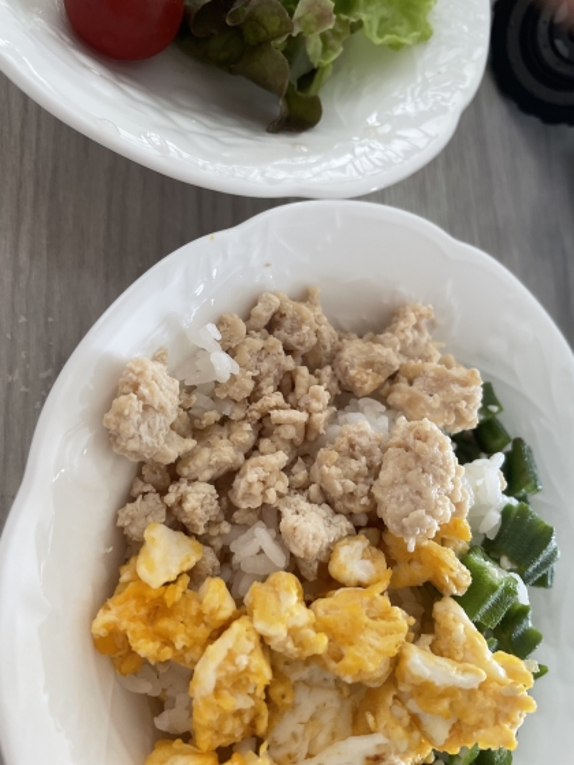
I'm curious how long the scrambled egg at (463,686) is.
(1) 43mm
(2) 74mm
(1) 43mm

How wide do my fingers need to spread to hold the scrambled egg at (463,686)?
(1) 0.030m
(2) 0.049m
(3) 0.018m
(1) 0.030m

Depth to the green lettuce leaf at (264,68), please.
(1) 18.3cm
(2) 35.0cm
(2) 35.0cm

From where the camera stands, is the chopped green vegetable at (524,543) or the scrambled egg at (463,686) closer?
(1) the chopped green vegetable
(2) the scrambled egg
(2) the scrambled egg

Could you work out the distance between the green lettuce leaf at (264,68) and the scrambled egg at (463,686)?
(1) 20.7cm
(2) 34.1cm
(1) 20.7cm

